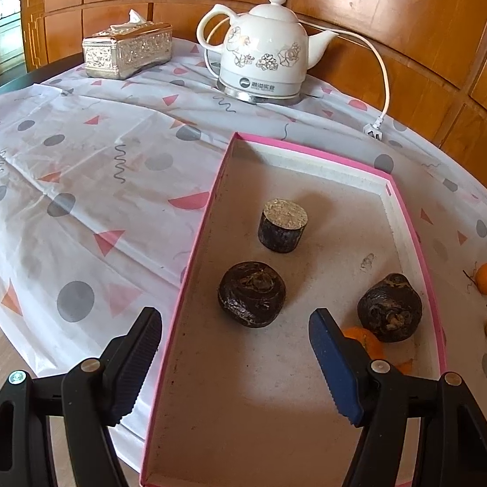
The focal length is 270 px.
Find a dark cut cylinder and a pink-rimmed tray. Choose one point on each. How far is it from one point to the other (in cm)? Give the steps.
Dark cut cylinder: at (284, 220), depth ≈ 19.2 cm
Pink-rimmed tray: at (245, 424), depth ≈ 12.7 cm
Offset in the image plane ≈ 12.2 cm
Depth offset = 19.2 - 12.7 = 6.5 cm
Straight-line distance = sqrt(offset in the image plane^2 + depth offset^2) = sqrt(12.2^2 + 6.5^2) = 13.8 cm
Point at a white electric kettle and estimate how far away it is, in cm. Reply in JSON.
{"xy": [266, 52], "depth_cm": 32.4}
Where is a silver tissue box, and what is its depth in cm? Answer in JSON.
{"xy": [138, 44], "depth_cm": 38.9}
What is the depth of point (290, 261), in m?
0.202
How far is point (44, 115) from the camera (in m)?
0.314
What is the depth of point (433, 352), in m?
0.145
